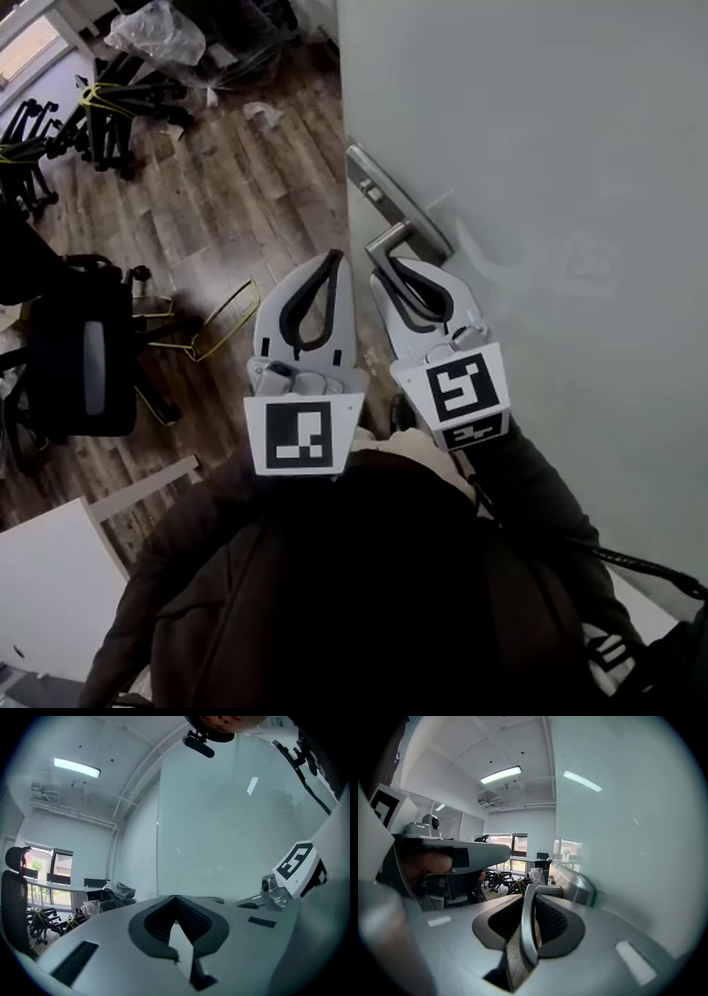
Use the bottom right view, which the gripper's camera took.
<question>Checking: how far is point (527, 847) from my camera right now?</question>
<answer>Approximately 135.7 inches.</answer>
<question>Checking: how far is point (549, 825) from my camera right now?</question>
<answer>Approximately 124.1 inches.</answer>
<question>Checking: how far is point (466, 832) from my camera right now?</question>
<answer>Approximately 110.6 inches.</answer>
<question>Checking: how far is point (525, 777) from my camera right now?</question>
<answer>Approximately 89.0 inches.</answer>
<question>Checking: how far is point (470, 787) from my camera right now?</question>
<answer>Approximately 93.3 inches.</answer>
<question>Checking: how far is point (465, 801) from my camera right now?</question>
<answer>Approximately 94.4 inches.</answer>
